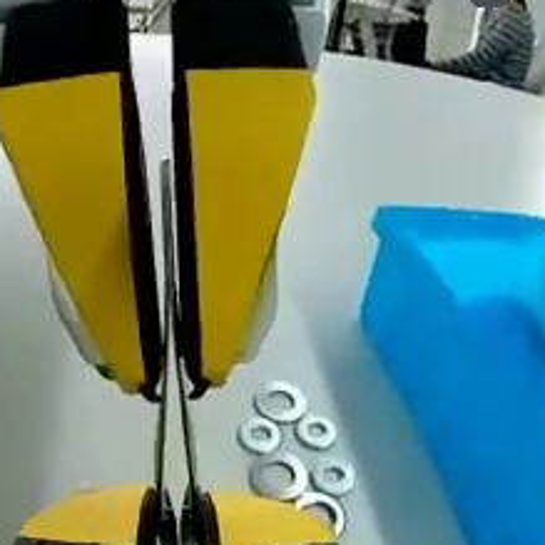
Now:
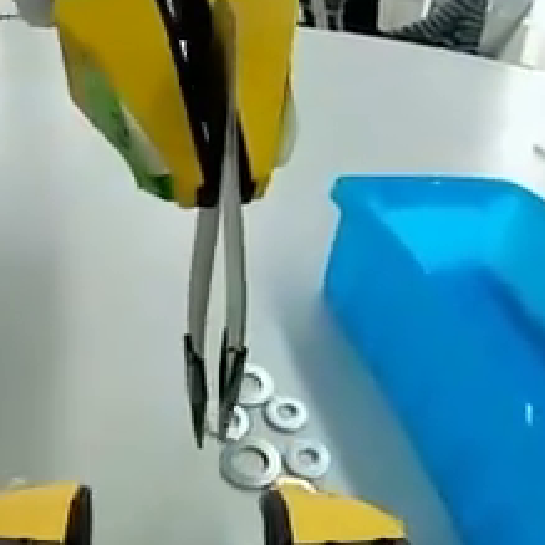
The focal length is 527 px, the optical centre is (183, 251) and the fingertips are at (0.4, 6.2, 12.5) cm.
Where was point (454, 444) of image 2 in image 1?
[475, 470]
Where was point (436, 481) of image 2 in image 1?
[455, 505]
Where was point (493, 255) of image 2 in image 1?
[528, 290]
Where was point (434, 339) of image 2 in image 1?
[462, 368]
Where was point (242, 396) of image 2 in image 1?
[273, 412]
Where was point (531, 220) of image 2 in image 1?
out of view
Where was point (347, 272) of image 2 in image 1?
[383, 300]
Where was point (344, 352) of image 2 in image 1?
[376, 376]
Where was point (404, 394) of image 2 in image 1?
[431, 420]
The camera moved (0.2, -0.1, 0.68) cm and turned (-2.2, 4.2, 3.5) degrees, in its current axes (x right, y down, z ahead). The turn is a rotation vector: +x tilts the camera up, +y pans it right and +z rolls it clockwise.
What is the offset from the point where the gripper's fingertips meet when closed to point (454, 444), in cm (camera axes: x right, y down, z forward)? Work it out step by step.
Match in image 1: (475, 470)
Lens distortion: too large to triangulate
Depth by eye: about 13.9 cm
Right of the camera: about 8.3 cm
Down from the camera: about 5.9 cm
From the fingertips = (right, down, depth) - fingertips = (8.3, 5.9, 13.9) - (0.4, 6.2, 12.5) = (7.9, -0.3, 1.4) cm
Would the fingertips close on that exact spot? no
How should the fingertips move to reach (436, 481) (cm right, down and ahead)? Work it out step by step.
Match in image 1: (455, 505)
Lens distortion: too large to triangulate
Depth by eye: about 14.6 cm
Right of the camera: about 8.3 cm
Down from the camera: about 7.5 cm
From the fingertips = (right, down, depth) - fingertips = (8.3, 7.5, 14.6) - (0.4, 6.2, 12.5) = (7.9, 1.3, 2.1) cm
Would the fingertips close on that exact spot? no
